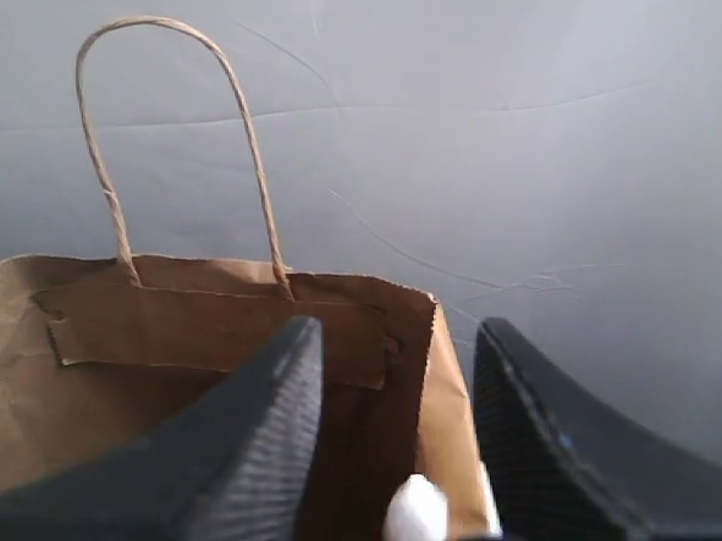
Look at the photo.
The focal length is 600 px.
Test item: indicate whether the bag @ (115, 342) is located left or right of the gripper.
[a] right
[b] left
[b] left
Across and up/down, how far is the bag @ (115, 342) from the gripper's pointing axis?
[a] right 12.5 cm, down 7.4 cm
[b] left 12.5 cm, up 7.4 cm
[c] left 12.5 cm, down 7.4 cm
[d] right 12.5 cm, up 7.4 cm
[c] left 12.5 cm, down 7.4 cm
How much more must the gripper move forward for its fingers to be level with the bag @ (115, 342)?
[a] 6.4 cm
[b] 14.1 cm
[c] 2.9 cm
[b] 14.1 cm
